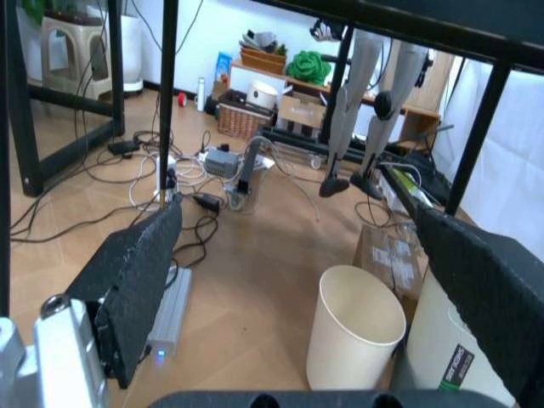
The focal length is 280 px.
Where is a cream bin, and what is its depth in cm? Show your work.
Position in the image: (353, 336)
Edge pixels: (313, 324), (401, 338)
Size in pixels = √((401 - 313)² + (338 - 324)²) = 89 px
True size ≈ 21.9 cm
Distance = focal length × true size / size in pixels = 280 × 21.9 / 89 = 68.9 cm
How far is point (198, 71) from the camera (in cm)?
264.5
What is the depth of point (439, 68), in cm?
217.6
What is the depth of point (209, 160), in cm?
164.8
